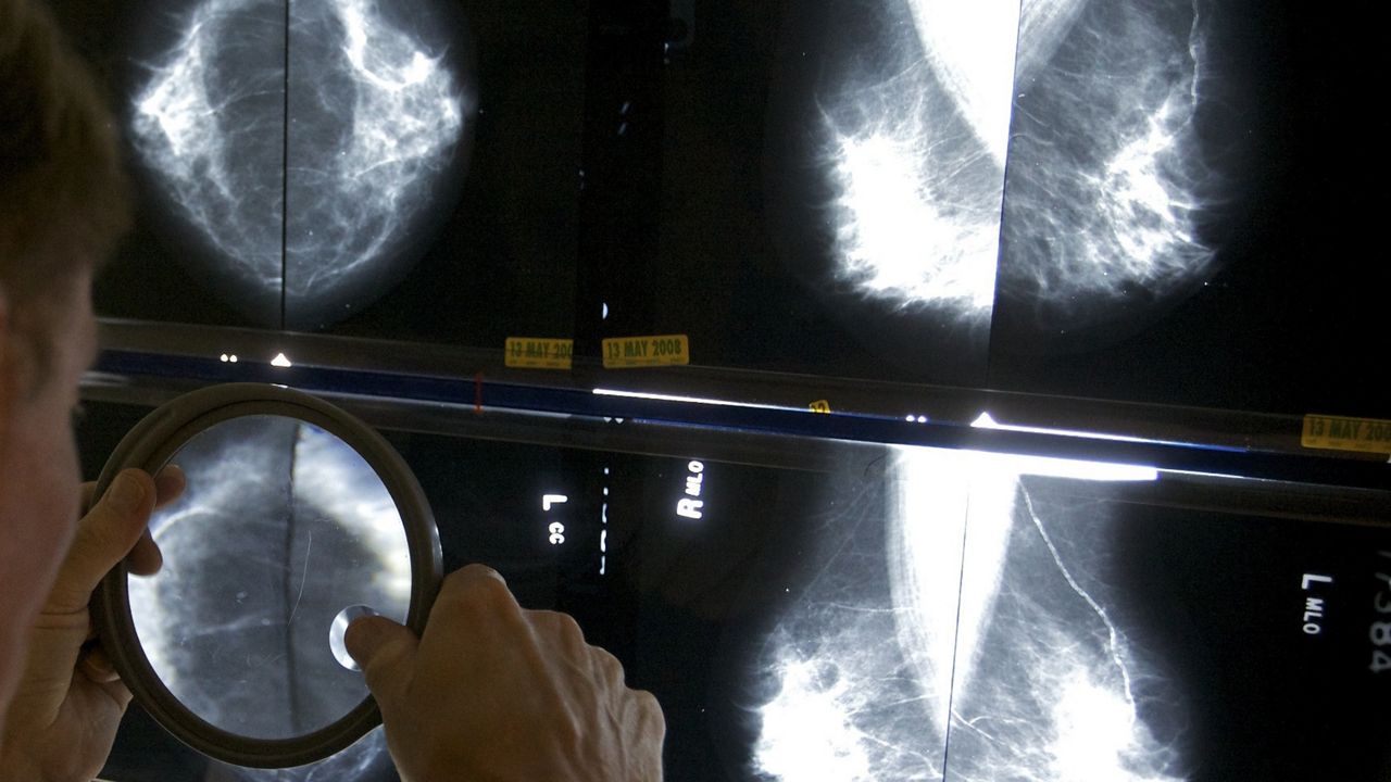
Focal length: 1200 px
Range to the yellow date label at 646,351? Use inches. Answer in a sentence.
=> From where the picture was taken, the yellow date label at 646,351 is about 21 in away.
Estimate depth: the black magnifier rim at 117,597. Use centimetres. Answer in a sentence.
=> The depth of the black magnifier rim at 117,597 is 38 cm.
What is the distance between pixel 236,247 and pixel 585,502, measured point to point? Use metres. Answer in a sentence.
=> Measured point to point, pixel 236,247 and pixel 585,502 are 0.20 m apart.
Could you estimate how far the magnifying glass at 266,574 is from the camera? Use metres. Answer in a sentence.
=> The camera sees the magnifying glass at 266,574 at a depth of 0.48 m.
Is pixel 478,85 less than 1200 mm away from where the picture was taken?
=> Yes
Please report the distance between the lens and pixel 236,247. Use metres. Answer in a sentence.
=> Seen from the camera, pixel 236,247 lies at a depth of 0.55 m.
